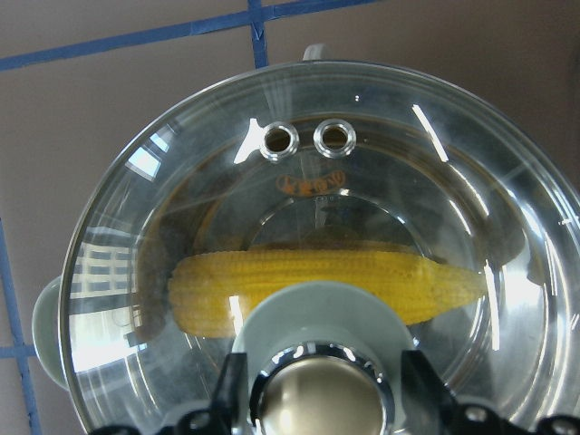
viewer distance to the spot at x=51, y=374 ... 0.215m
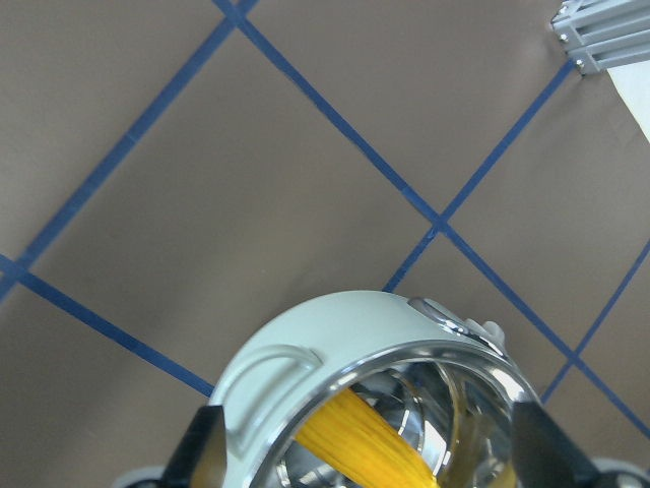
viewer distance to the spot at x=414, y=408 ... 0.398m
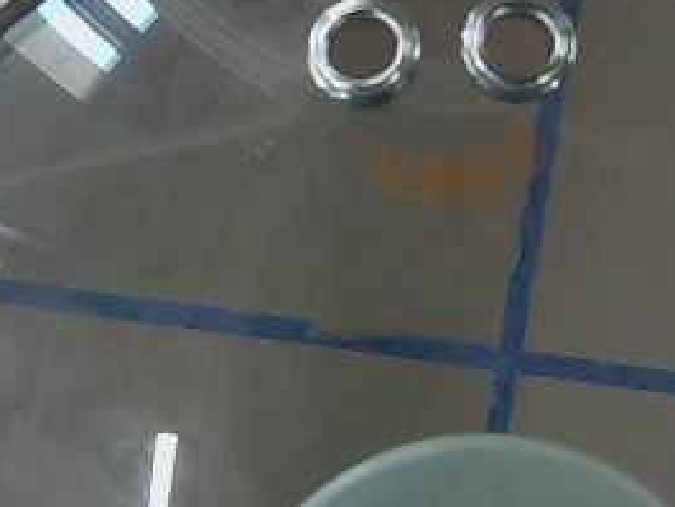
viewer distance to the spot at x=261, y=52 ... 0.243m
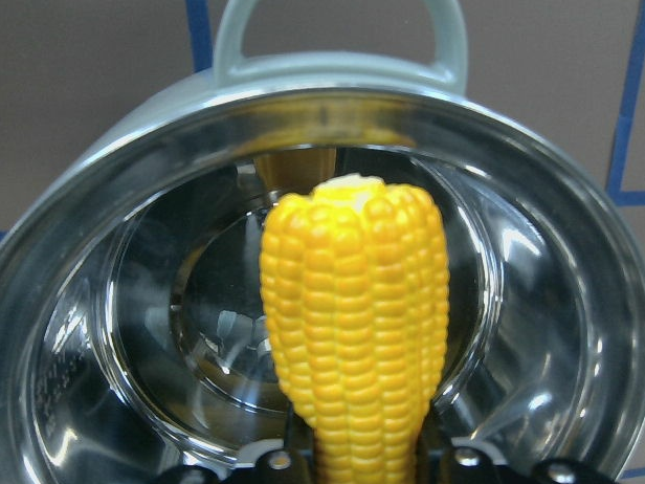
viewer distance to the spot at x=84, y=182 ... 0.124m
